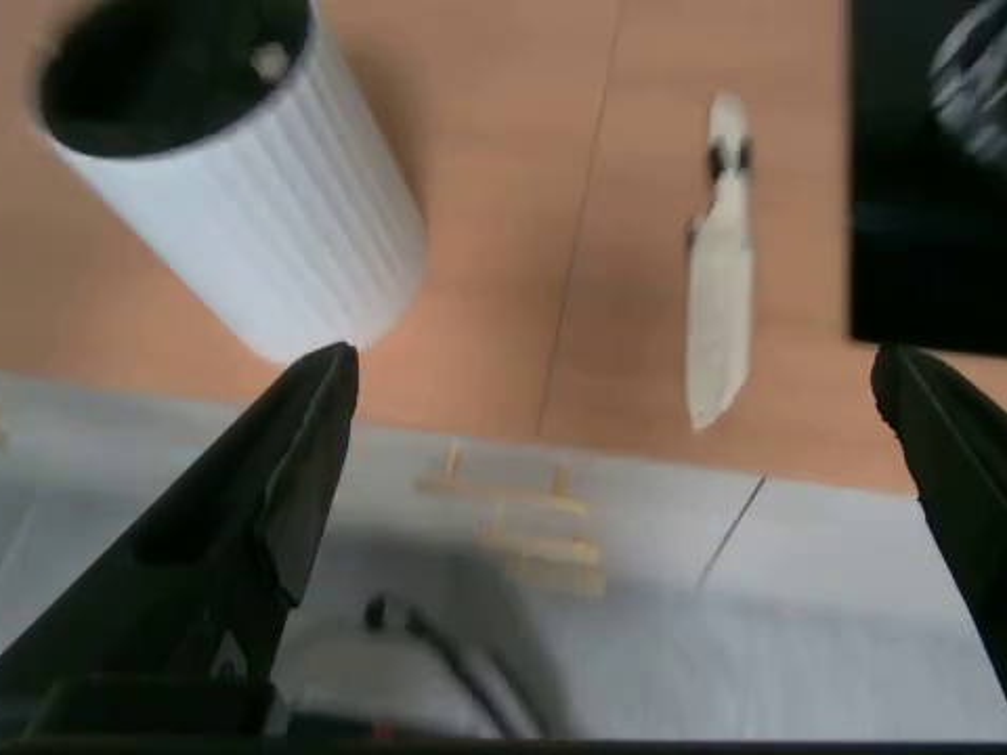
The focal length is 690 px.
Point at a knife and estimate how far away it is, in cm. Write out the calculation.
Position in the image: (720, 231)
Endpoints: (690, 260), (751, 261)
Span in the image = √((751 - 690)² + (261 - 260)²) = 61 px
Physical span ≈ 4.1 cm
Distance from the camera = focal length · physical span / span in the image = 690 · 4.1 / 61 = 46.4 cm
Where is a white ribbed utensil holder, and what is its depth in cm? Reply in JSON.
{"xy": [271, 208], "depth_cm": 33.2}
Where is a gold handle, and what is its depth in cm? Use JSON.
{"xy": [443, 483], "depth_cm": 56.5}
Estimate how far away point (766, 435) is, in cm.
43.2
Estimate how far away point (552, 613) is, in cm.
115.4
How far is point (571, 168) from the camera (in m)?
0.525
